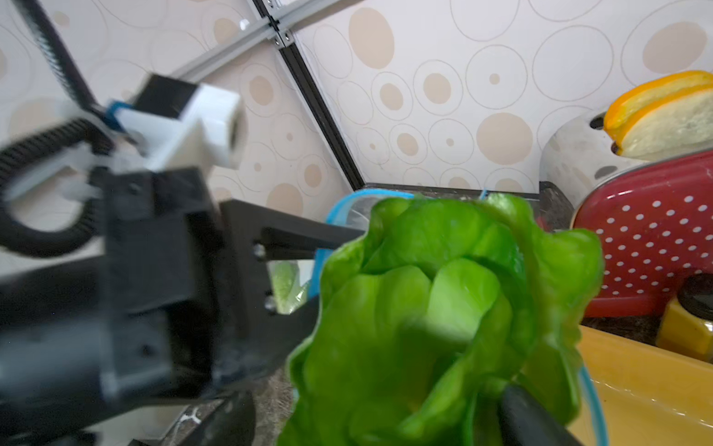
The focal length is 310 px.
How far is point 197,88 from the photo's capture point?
0.16 m

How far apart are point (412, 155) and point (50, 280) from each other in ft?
2.31

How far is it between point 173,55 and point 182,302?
0.64m

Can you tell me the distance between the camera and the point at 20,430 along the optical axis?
9.4cm

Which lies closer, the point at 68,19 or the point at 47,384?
the point at 47,384

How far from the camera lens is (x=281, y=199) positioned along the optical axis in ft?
2.56

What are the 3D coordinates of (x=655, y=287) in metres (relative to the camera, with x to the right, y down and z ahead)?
(0.342, 0.069, 0.327)

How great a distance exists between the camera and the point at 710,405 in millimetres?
265

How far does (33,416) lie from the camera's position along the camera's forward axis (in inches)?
3.70

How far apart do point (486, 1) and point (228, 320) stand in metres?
0.54

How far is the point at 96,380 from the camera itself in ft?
0.32

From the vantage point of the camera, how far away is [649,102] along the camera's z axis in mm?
307

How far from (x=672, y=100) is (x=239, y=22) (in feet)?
2.36

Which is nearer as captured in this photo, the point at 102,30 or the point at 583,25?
the point at 583,25

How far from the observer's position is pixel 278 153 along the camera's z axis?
2.485 ft

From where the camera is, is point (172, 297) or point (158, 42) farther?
point (158, 42)

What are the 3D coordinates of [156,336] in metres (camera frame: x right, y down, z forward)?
(-0.053, 0.028, 0.085)

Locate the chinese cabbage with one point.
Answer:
(437, 313)
